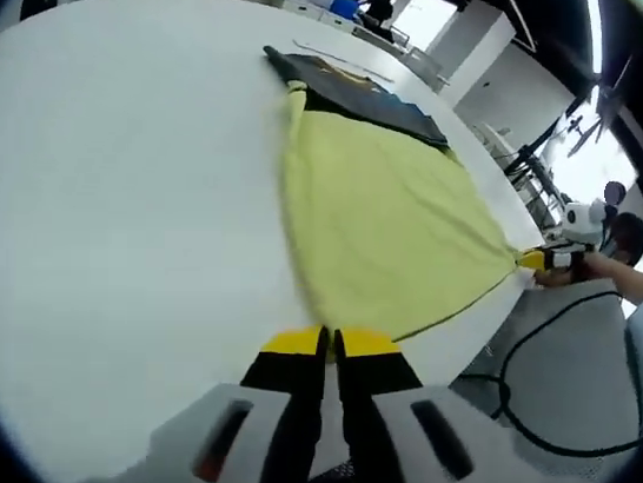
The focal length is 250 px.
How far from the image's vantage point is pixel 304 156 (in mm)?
193

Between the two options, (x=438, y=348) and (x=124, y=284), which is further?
(x=438, y=348)

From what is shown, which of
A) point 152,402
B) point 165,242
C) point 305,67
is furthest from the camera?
point 305,67

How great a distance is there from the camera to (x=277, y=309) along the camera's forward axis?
0.124 metres

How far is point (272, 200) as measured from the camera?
159 millimetres

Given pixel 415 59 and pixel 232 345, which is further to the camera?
pixel 415 59

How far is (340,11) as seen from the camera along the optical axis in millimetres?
1605

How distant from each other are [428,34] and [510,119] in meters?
2.405

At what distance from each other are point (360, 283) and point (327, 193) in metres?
0.071

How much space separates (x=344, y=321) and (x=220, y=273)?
0.072m

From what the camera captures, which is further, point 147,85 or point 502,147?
point 502,147

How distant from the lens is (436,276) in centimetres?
19.4

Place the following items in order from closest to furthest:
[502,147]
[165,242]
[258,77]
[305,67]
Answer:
[165,242], [258,77], [305,67], [502,147]

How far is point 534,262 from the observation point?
28.2 cm

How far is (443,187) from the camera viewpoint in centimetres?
28.8

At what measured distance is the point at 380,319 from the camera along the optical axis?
14.7 centimetres

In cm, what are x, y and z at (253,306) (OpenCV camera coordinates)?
(-3.4, 3.3, 11.9)

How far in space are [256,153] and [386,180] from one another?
0.127m

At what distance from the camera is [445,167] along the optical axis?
334 millimetres

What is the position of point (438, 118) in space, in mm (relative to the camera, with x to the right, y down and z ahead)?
(310, -321, 546)

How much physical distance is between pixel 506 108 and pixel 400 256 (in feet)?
16.749

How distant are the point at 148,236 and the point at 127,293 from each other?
0.110 feet

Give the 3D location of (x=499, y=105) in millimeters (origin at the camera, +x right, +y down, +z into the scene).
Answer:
(3365, -2493, 3242)
